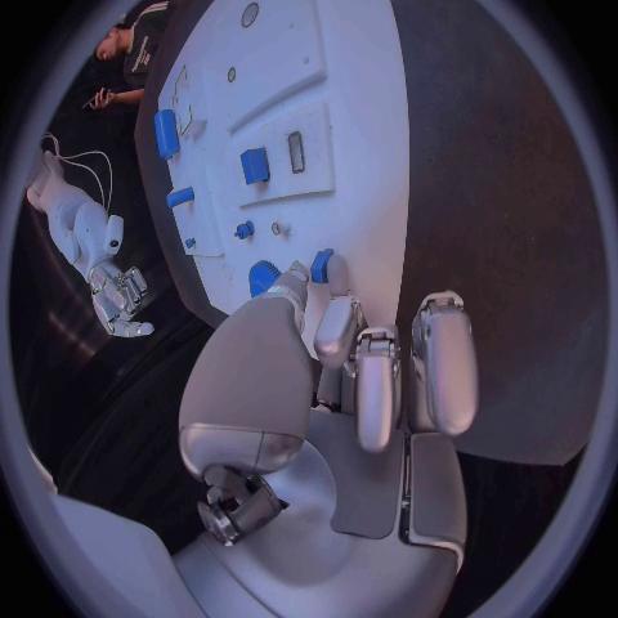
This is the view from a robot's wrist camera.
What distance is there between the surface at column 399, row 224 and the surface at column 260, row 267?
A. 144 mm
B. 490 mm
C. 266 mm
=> A.
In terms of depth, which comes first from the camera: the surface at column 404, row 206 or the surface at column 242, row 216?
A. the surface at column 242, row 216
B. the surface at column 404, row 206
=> B.
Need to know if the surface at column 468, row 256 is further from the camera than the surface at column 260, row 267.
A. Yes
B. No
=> B.
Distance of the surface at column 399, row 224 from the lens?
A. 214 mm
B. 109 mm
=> B.
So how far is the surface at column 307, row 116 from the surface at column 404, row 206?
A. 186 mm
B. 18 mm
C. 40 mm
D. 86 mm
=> D.
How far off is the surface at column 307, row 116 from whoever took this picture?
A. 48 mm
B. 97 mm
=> B.
